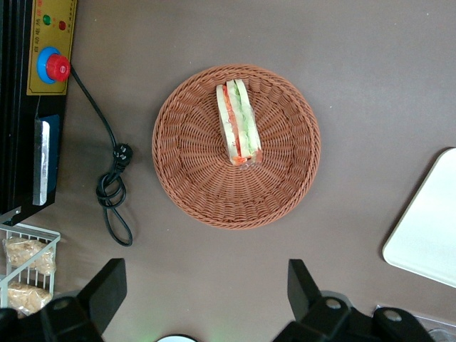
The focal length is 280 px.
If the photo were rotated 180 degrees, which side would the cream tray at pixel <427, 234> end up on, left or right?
left
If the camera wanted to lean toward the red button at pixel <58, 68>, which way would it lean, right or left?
left
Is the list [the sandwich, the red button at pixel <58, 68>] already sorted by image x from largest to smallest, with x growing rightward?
yes
